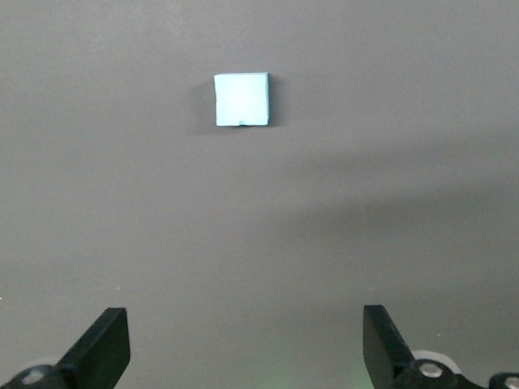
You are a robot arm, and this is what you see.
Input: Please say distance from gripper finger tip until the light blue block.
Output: Close to 0.360 m.
